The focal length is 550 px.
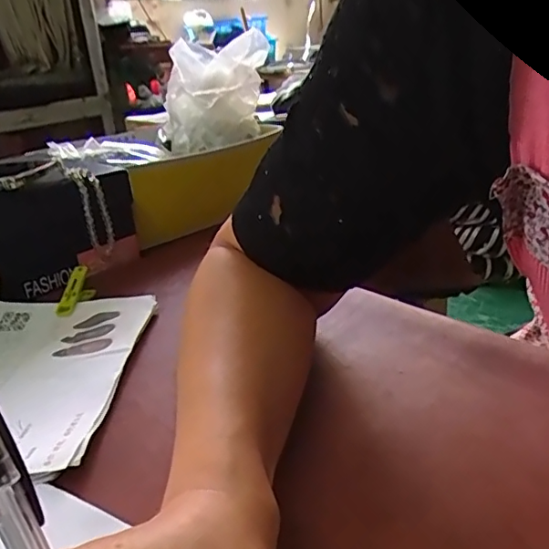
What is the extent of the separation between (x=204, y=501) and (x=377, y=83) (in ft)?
0.659

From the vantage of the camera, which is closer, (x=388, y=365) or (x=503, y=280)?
(x=388, y=365)

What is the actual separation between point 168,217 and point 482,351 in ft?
1.301

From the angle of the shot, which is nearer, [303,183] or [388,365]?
[303,183]

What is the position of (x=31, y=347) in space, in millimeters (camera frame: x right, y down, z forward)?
(-196, 58, 443)

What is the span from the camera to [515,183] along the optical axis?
26.4 centimetres

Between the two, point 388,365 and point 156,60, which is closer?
point 388,365

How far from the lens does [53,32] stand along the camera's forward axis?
2398 mm

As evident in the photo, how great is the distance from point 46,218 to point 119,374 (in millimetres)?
208

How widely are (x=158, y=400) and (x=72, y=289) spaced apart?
0.169 meters

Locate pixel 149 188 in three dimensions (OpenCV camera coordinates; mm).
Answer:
(-140, -96, 615)

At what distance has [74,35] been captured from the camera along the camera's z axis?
237.7 centimetres

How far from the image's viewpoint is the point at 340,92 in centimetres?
28.1

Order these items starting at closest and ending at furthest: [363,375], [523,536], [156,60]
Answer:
[523,536]
[363,375]
[156,60]

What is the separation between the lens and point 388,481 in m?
0.286

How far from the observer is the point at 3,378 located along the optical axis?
1.340 ft

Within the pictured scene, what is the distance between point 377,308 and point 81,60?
2360mm

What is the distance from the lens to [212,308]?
34.0 centimetres

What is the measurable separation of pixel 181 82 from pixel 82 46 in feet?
6.156

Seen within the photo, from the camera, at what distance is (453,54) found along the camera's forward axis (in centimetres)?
25.9

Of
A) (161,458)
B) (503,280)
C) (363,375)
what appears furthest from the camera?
(503,280)

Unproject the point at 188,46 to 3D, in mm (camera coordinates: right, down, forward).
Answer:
(-128, -339, 820)

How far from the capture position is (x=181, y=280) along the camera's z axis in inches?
21.50
